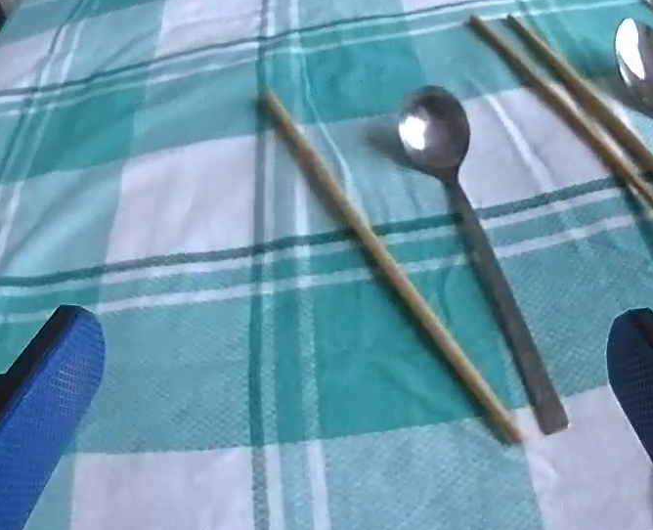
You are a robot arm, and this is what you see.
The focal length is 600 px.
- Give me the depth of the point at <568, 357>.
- Roughly 22.3 cm from the viewpoint.
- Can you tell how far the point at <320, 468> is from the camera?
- That's 21.7 cm.
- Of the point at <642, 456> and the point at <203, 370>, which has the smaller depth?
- The point at <642, 456> is closer to the camera.
